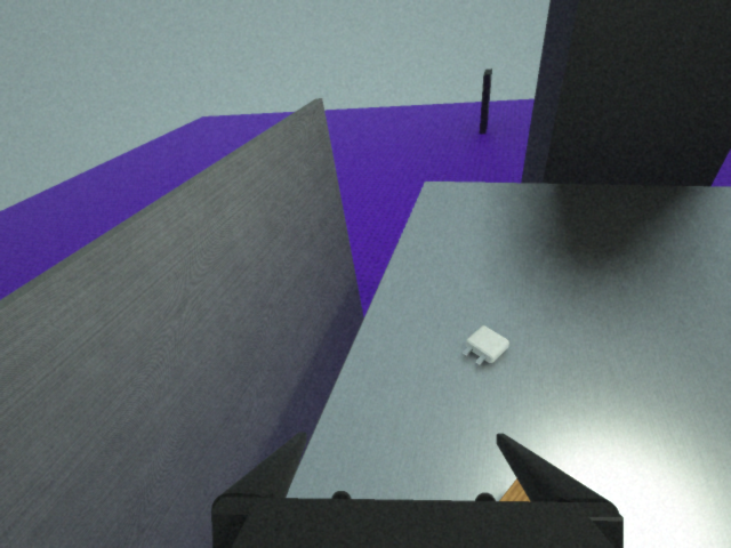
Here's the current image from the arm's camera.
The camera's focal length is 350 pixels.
Query: how far ahead along the gripper direction is the plug located at (486, 345)
(in meters) Round it.
Result: 0.36 metres.
Query: How far is the spot at pixel (48, 296) from my fingertips, in meters? Round it.
Result: 0.45 metres.
Query: What's the distance from the claw tips to the spot at pixel (556, 413), in meters? Round it.
Result: 0.37 metres.
Query: I need to know whether the spot at pixel (661, 413) is less than 0.3 metres from the hand's fingertips.
Result: No.
Query: The plug located at (486, 345): left or right of the hand?
Result: Right.
